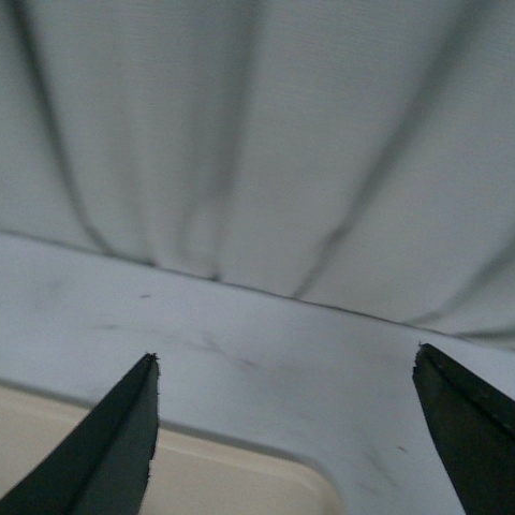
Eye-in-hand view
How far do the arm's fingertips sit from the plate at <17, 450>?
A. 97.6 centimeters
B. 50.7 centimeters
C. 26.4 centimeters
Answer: C
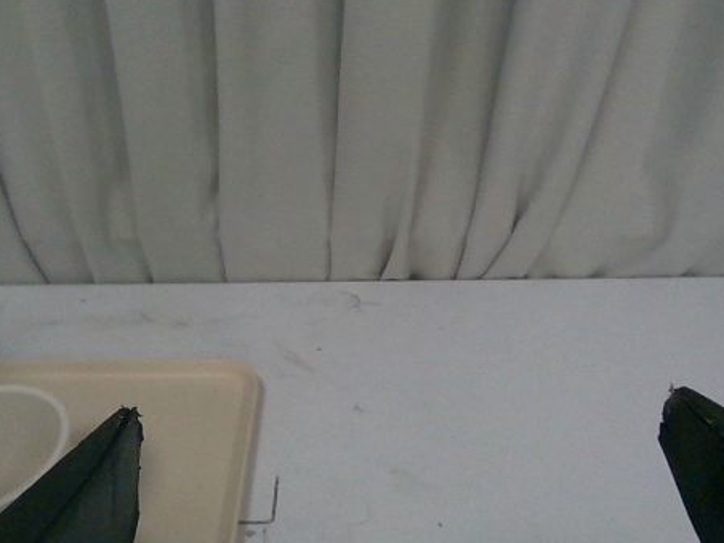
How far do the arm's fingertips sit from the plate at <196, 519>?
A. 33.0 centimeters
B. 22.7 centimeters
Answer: A
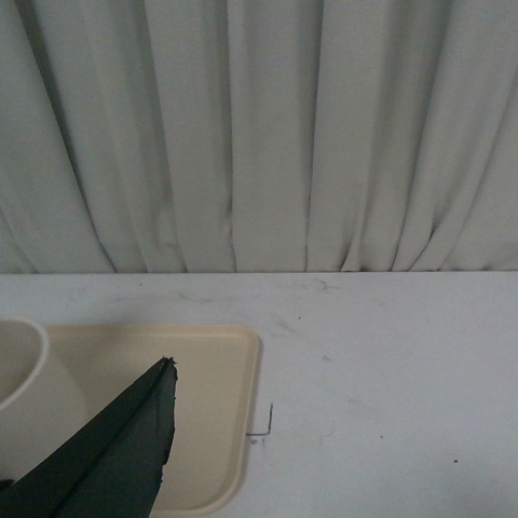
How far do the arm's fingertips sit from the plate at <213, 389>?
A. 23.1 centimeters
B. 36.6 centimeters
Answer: B
